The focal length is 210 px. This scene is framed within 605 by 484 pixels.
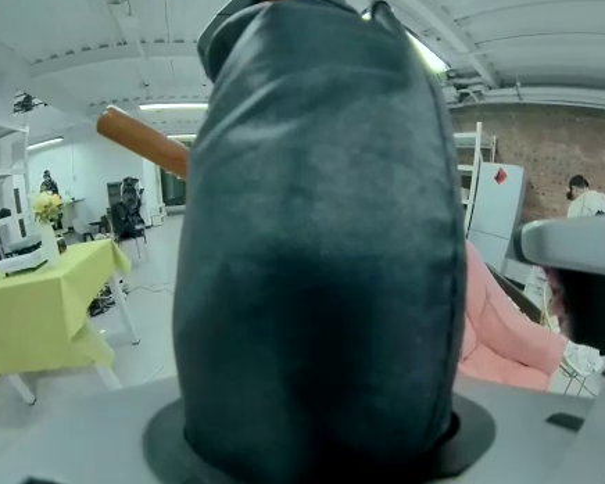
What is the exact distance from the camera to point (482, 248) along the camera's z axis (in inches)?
79.88

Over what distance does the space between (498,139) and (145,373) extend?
436.3 cm

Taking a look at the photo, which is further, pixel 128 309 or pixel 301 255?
pixel 128 309

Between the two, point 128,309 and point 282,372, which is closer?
point 282,372

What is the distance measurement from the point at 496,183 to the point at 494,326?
82.12 inches

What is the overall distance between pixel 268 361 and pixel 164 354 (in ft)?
5.086

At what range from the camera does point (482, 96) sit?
1.947m

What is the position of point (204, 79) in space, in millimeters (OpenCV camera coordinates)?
(-1687, -2765, 2967)

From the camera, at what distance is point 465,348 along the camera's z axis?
2.178 feet

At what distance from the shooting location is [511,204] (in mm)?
1675

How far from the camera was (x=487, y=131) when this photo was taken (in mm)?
2144

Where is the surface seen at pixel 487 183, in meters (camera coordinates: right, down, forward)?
(2.144, -0.735, 1.901)

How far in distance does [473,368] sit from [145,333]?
6.647ft

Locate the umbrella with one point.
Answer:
(145, 142)

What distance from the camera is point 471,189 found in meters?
2.065

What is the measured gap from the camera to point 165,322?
57.11 inches

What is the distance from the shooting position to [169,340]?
126.4 cm

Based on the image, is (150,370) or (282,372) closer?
(282,372)
